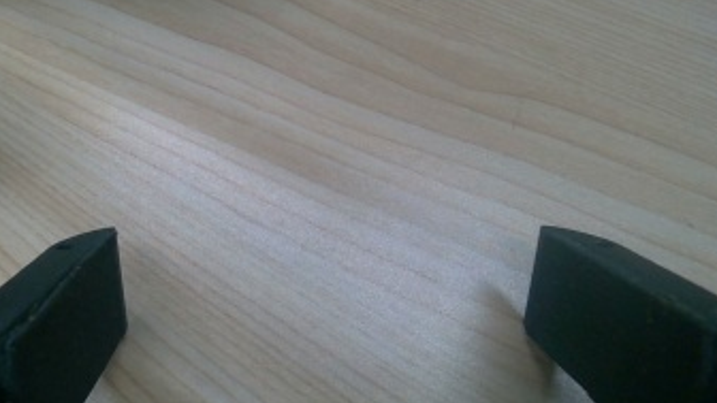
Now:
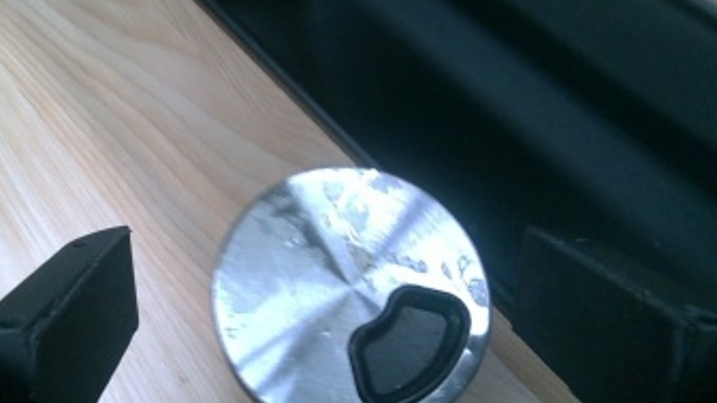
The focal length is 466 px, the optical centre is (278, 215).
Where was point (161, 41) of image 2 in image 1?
out of view
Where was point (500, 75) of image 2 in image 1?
out of view
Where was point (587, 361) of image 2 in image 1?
on the gripper
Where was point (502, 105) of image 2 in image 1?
out of view
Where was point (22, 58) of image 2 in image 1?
out of view
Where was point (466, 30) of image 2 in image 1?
out of view
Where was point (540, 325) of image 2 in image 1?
on the gripper
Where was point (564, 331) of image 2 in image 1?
on the gripper
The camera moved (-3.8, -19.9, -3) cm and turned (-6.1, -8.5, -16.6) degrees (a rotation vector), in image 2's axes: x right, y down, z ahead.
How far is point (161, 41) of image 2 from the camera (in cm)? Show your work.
In image 1: out of view, so can't triangulate
Depth by eye ~ 26.5 cm
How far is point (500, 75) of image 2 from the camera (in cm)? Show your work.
In image 1: out of view, so can't triangulate
Depth by eye ~ 24.8 cm
